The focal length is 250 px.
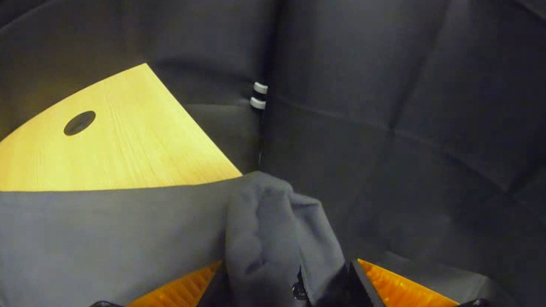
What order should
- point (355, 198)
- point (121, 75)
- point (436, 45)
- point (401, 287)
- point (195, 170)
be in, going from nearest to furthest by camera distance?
point (401, 287), point (195, 170), point (436, 45), point (121, 75), point (355, 198)

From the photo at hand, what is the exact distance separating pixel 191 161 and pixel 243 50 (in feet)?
1.128

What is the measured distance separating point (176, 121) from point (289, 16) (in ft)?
0.909

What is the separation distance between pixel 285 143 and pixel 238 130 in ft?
0.483

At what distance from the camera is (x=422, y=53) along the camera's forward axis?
0.940 feet

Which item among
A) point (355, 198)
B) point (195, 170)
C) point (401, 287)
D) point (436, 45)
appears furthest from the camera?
point (355, 198)

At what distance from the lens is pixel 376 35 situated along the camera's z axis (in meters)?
0.300

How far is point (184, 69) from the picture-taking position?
17.54 inches

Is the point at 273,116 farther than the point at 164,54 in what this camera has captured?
Yes

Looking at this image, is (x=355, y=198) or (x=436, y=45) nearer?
(x=436, y=45)

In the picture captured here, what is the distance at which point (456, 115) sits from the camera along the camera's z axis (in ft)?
1.001

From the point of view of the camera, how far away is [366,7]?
277 mm

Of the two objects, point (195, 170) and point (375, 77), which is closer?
point (195, 170)

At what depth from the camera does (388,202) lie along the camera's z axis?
463 mm

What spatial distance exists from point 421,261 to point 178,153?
2.076 feet

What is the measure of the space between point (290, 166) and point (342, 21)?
36.1 cm

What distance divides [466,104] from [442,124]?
62 millimetres

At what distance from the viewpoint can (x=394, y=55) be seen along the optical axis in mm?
309

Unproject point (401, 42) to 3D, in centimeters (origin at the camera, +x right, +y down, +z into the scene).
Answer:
(19.1, -19.8, 29.1)

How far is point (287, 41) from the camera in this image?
37.9 centimetres

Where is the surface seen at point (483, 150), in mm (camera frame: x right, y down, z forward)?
(367, -12, 297)

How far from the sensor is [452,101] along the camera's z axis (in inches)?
11.79

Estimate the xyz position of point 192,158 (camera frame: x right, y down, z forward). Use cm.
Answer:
(-7.6, 0.5, 21.7)
